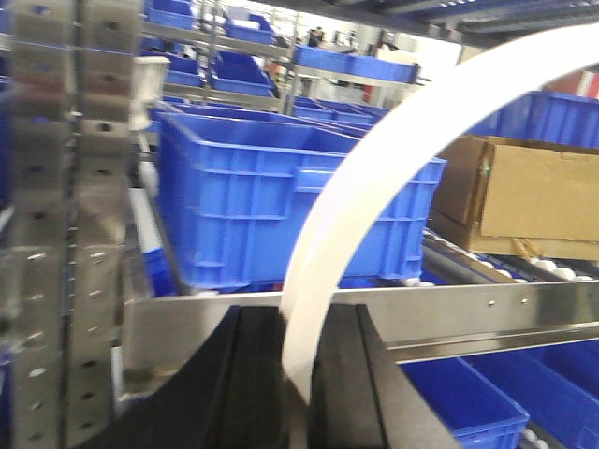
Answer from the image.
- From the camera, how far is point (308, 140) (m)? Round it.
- Point (308, 140) sits about 0.99 m away.
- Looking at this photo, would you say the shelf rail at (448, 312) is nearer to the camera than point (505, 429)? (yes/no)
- Yes
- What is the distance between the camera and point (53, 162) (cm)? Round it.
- Around 47 cm.
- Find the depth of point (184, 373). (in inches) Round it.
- Roughly 3 in from the viewpoint.
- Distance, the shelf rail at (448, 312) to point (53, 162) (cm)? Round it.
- That's roughly 50 cm.
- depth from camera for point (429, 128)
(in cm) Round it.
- Its depth is about 9 cm.
